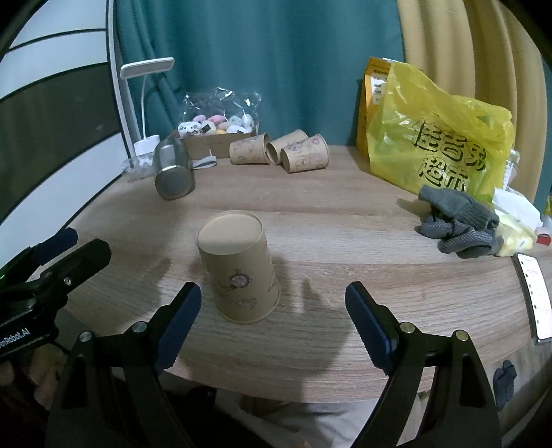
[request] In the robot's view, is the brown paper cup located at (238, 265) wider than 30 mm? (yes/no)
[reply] Yes
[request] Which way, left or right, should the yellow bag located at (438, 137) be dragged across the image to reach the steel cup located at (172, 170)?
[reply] left
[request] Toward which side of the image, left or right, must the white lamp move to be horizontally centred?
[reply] right
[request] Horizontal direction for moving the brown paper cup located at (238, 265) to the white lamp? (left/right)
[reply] left
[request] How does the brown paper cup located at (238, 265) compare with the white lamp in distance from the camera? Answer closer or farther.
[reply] closer
